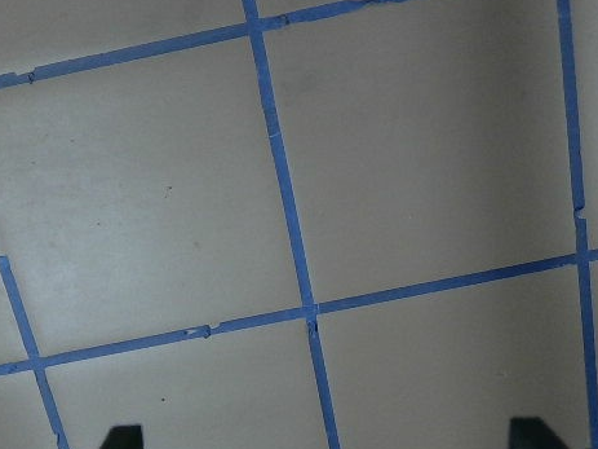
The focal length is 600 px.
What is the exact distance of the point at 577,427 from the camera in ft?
1.864

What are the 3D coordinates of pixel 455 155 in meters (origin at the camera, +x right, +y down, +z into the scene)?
(0.129, -0.056, 0.499)

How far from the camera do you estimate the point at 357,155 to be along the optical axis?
1.626 ft

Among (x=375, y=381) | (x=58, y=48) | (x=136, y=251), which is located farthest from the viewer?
(x=375, y=381)

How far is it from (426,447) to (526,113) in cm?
31.3

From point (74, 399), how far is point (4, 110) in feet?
0.852

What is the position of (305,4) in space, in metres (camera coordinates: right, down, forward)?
(0.005, -0.170, 0.464)

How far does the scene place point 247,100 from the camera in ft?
1.576

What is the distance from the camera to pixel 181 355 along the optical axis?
533 mm

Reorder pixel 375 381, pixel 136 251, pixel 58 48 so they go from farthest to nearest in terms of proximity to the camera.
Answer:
1. pixel 375 381
2. pixel 136 251
3. pixel 58 48

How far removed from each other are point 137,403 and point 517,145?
399 millimetres

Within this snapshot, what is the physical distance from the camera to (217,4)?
1.513ft

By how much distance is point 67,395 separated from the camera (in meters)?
0.537

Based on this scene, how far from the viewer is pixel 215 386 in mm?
542

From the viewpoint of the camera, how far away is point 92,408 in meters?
0.541

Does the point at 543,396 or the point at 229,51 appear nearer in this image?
the point at 229,51

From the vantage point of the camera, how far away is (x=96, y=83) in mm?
471

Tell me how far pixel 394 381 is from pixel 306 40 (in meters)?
0.306

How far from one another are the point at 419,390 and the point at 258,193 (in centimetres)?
23.2

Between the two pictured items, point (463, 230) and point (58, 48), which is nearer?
point (58, 48)

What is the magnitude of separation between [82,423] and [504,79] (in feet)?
1.552

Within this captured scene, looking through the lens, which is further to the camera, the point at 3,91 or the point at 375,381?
the point at 375,381

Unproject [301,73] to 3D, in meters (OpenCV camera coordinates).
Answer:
(0.002, -0.120, 0.477)
